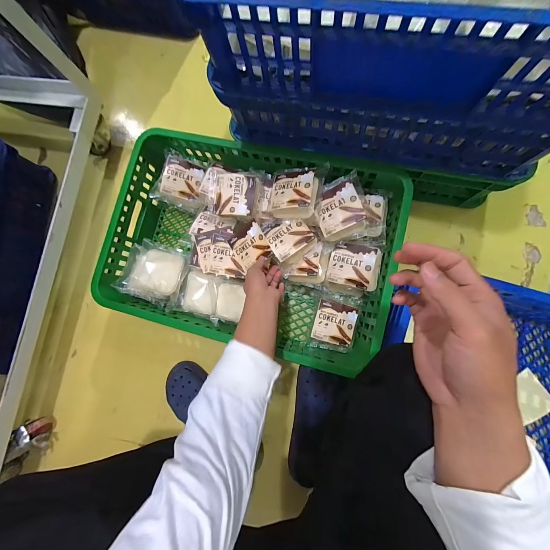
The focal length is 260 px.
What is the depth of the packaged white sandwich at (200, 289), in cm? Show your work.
Endpoints: (196, 268), (196, 315)
Actual size ≈ 10.9 cm
Apparent size = 315 - 268 = 47 px
Distance from the camera = focal length * actual size / apparent size = 260 * 10.9 / 47 = 60.3 cm
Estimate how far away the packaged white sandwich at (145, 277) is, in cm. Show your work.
Endpoints: (126, 262), (182, 282)
Actual size ≈ 13.7 cm
Apparent size = sqrt((182 - 126)^2 + (282 - 262)^2) = 59 px
Distance from the camera = focal length * actual size / apparent size = 260 * 13.7 / 59 = 60.4 cm
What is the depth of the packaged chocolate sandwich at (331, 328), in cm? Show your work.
Endpoints: (339, 303), (327, 349)
Actual size ≈ 10.9 cm
Apparent size = sqrt((339 - 327)^2 + (349 - 303)^2) = 48 px
Distance from the camera = focal length * actual size / apparent size = 260 * 10.9 / 48 = 59.0 cm
